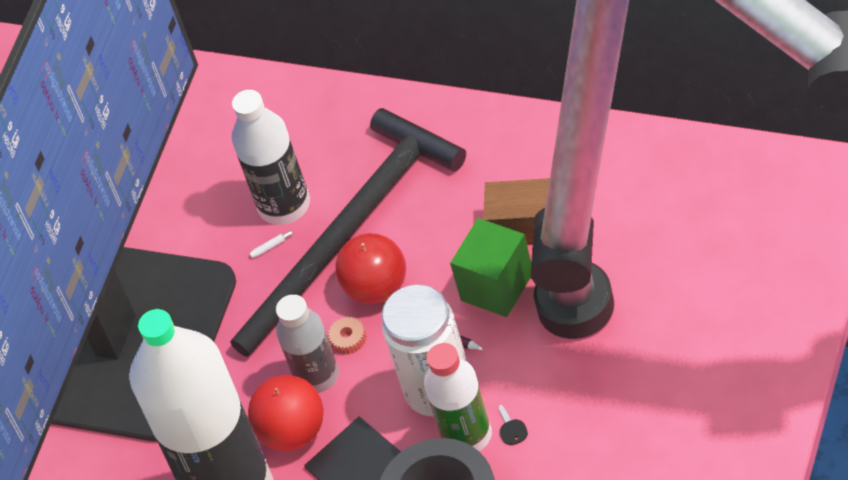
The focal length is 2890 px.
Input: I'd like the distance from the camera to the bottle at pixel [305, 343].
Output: 2.85 m
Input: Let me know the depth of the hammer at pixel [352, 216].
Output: 3.01 m
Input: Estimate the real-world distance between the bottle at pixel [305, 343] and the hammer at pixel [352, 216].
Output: 0.21 m
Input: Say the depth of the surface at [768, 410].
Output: 2.82 m
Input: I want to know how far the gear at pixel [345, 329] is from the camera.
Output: 2.95 m
